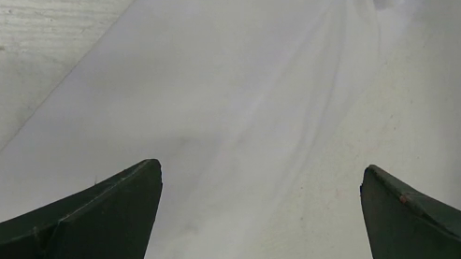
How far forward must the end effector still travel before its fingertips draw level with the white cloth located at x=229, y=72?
The gripper's remaining advance to be level with the white cloth located at x=229, y=72 is 14.3 cm.
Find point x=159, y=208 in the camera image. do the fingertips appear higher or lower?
In the camera image, the fingertips appear higher than point x=159, y=208.
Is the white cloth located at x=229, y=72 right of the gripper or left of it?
Relative to the gripper, the white cloth located at x=229, y=72 is on the left.
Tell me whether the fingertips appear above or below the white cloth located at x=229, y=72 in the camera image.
In the camera image, the fingertips are below the white cloth located at x=229, y=72.
